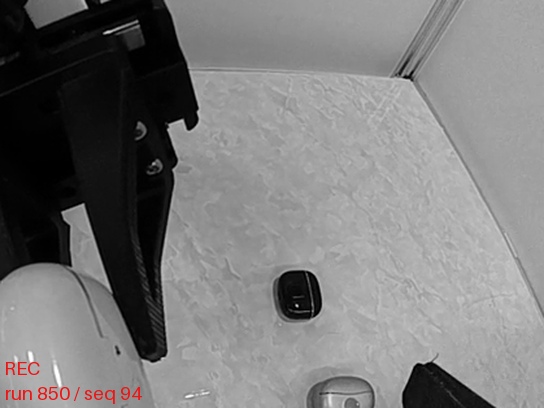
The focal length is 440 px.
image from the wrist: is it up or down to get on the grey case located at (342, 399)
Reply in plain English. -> Nudge it down.
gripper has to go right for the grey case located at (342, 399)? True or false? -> true
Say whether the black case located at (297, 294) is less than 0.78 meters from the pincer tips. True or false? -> true
